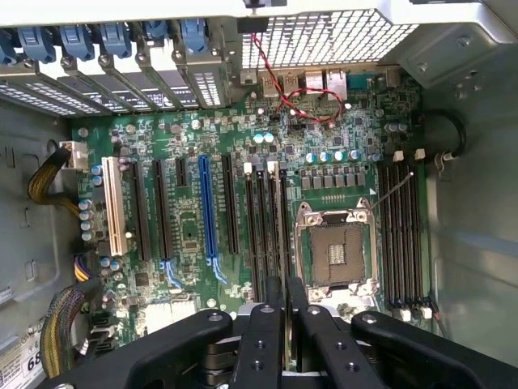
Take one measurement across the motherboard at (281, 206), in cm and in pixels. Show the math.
Actual size ≈ 32.1 cm
Edges: (80, 218), (425, 198)
Size in pixels = √((425 − 80)² + (218 − 198)²) = 346 px
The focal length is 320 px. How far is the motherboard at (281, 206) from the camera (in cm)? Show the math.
Depth = focal length × actual size ÷ size in pixels = 320 × 32.1 ÷ 346 = 29.7 cm
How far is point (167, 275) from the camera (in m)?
0.28
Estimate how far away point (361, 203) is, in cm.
30.2
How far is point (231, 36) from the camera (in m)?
0.19
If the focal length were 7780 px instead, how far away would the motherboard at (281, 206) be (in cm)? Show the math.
Depth = focal length × actual size ÷ size in pixels = 7780 × 32.1 ÷ 346 = 721.8 cm
